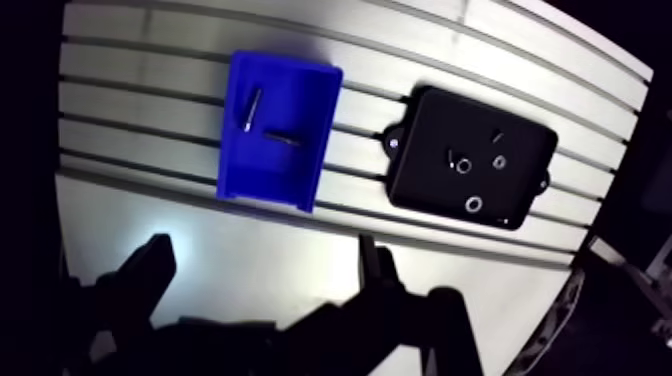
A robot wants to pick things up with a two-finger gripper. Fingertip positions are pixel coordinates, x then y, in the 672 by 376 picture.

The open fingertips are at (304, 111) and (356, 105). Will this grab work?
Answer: Yes

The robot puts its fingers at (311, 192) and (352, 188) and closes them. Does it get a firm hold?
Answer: No

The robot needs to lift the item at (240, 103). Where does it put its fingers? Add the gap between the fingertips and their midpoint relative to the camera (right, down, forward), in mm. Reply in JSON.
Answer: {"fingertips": [[302, 135], [346, 130]], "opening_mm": 45, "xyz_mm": [-8, -67, 389]}

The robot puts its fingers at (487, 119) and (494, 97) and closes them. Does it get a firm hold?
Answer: Yes

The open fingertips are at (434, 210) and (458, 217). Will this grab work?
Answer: No

